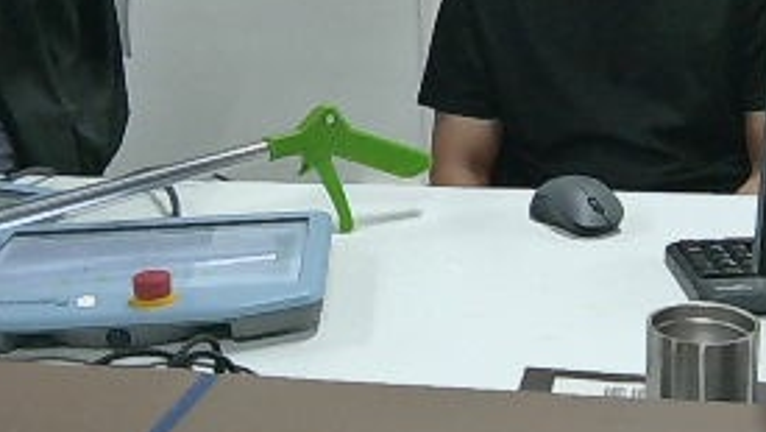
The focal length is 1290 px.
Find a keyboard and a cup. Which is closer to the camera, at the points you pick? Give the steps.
Keyboard: pixel (714, 271), depth: about 102.2 cm
Cup: pixel (703, 344), depth: about 64.0 cm
Depths: 64.0 < 102.2
Answer: cup
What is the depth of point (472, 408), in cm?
60.9
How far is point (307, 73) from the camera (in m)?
2.573
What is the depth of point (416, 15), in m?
2.513
